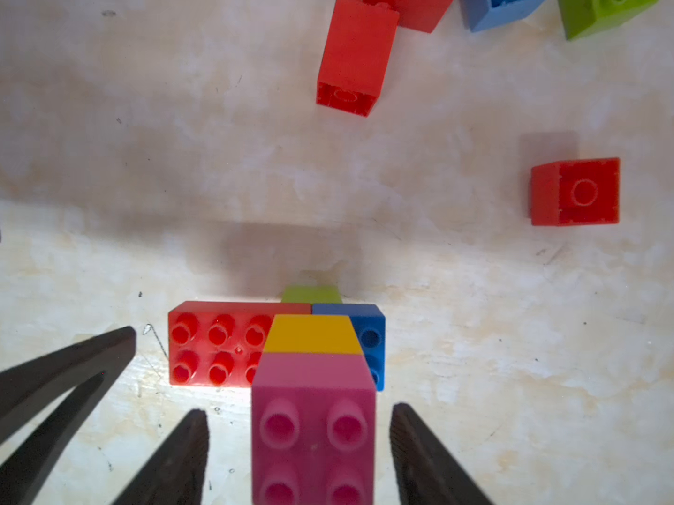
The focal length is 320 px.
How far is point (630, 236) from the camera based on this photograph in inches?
8.26

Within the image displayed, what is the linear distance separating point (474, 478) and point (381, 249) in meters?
0.149

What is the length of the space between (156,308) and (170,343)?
0.066m

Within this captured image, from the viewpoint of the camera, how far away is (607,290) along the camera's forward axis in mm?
212

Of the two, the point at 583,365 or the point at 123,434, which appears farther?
the point at 583,365

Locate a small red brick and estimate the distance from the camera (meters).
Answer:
[574, 191], 0.183 meters

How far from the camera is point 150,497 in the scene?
60 millimetres

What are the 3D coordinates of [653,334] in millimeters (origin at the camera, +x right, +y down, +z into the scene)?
(188, 46, 216)

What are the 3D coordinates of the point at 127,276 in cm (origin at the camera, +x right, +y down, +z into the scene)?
(-13.2, 1.4, 18.3)

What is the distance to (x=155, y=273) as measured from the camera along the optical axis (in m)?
0.185

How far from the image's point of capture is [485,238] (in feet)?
0.663

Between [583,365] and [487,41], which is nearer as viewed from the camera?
[487,41]

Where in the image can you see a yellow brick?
[311, 334]

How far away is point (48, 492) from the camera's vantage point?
0.190 m

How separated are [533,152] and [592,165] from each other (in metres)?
0.029

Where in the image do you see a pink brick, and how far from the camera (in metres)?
[313, 443], 0.077 metres

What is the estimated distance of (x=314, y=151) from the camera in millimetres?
188

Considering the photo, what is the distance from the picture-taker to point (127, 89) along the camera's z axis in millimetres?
174

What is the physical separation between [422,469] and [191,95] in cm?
20.0

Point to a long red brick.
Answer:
[215,346]

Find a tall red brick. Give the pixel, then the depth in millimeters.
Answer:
(357,54), 156 millimeters

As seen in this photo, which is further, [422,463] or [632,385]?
[632,385]

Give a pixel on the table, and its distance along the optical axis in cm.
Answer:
(5, 98), 16.7 cm
